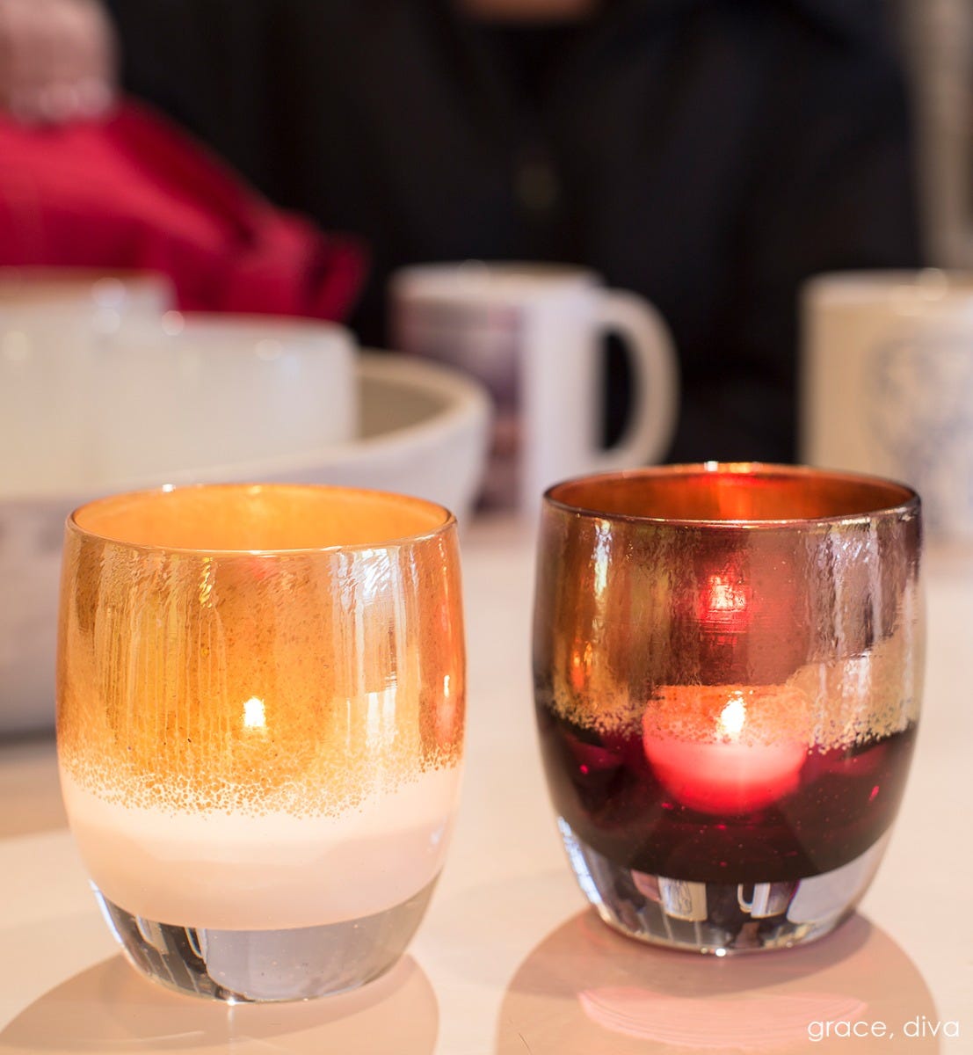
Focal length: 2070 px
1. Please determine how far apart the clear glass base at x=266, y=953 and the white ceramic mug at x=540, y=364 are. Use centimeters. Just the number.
44.3
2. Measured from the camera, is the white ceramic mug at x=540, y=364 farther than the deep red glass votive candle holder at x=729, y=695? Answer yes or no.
yes
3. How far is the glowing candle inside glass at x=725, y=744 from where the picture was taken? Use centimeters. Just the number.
37.2
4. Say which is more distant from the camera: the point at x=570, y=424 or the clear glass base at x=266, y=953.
point at x=570, y=424
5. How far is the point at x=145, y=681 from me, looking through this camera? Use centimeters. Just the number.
35.5
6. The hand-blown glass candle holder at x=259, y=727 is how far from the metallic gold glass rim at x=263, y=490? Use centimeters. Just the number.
6.6
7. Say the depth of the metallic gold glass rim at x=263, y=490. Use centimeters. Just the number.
40.4
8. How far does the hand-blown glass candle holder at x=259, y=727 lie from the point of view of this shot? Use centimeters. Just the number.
35.4
